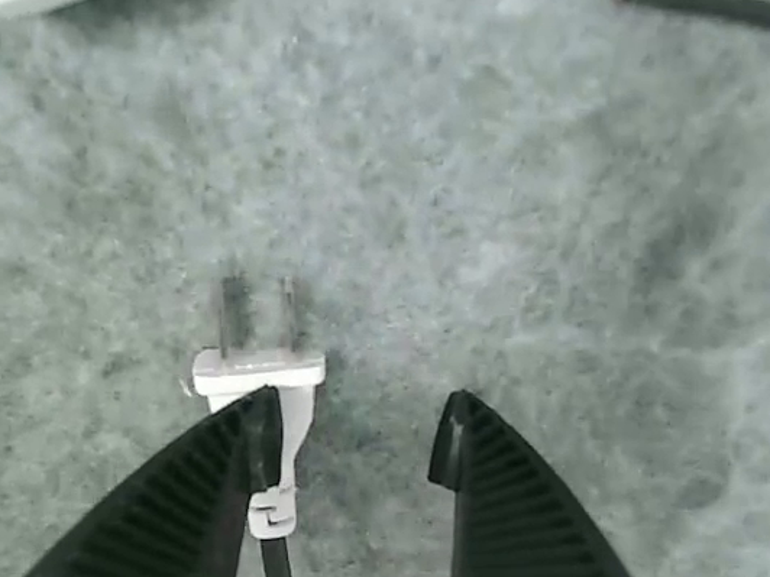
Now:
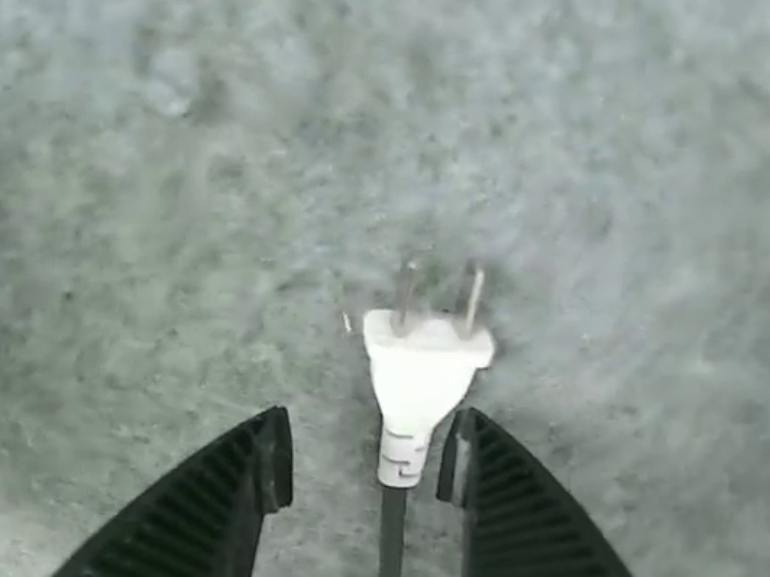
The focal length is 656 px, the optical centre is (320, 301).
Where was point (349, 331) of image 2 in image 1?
[191, 396]
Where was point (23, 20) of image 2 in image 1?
out of view
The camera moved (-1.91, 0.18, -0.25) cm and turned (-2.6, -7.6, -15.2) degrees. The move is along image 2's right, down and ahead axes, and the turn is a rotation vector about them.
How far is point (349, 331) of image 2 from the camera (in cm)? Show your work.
Match in image 1: (191, 396)
Lens distortion: small
With the camera's turn undone = (191, 396) rotated by (2.6, 7.6, 15.2) degrees = (263, 340)
Parallax in x = 263 − 349 = -86 px
Pixels from centre = 263 − 320 = -57 px
Depth = (focal length × move right − pixels from centre × move ahead) ÷ parallax = (656 × (-1.91) − (-57) × (-0.25)) ÷ (-86) = (-1252.96 − 14.25) ÷ (-86) = -1267.21 ÷ (-86) = 14.7 cm
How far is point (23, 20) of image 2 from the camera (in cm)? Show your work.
Match in image 1: out of view, so can't triangulate
Depth by eye ≈ 12.8 cm
